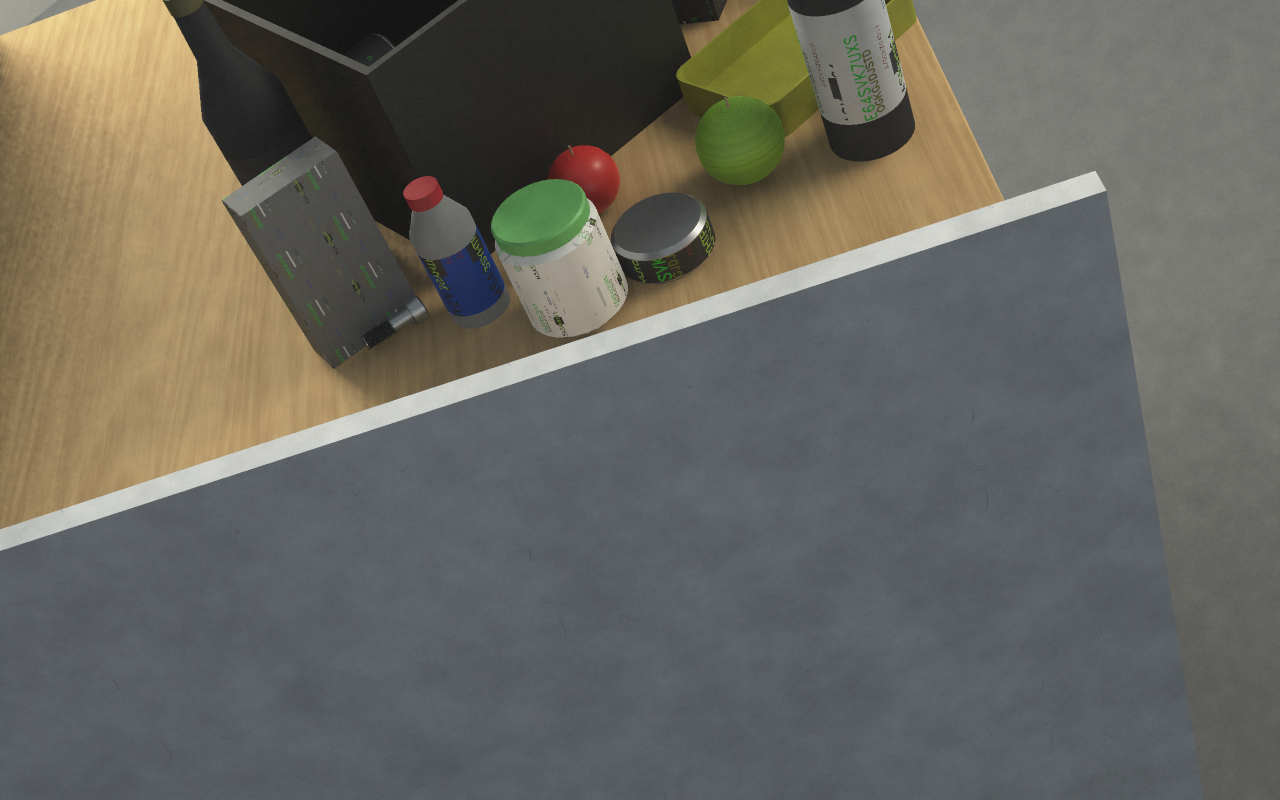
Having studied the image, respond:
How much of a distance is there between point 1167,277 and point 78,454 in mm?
1524

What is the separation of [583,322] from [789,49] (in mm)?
390

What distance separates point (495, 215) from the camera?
4.511 feet

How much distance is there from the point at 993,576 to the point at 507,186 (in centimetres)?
58.5

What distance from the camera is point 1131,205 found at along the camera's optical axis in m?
2.49

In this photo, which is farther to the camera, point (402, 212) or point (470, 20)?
point (402, 212)

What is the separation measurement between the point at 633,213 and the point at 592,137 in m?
0.14

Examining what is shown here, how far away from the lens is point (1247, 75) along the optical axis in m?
2.61

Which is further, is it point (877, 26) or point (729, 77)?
point (729, 77)

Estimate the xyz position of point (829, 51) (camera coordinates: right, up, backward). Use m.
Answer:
(0.154, 0.284, -1.373)

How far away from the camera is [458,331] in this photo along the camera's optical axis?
146.1cm

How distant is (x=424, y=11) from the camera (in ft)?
6.06

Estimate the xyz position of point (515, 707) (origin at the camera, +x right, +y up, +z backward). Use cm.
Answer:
(-8.9, -22.1, -121.0)

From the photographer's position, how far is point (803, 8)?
135.3 cm

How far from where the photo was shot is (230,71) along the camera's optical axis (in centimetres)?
143.7

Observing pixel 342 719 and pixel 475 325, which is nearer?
pixel 342 719

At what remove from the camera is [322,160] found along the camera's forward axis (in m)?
1.38
